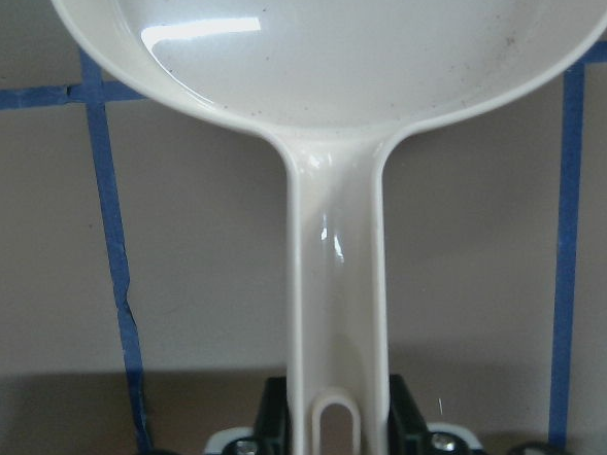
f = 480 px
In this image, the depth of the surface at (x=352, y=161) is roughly 0.15 metres.
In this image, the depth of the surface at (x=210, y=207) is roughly 0.25 metres.
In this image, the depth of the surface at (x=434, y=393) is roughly 0.27 metres.
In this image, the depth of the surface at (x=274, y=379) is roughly 0.14 metres.
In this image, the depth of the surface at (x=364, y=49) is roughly 0.21 metres.
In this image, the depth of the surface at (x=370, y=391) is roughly 0.13 metres.
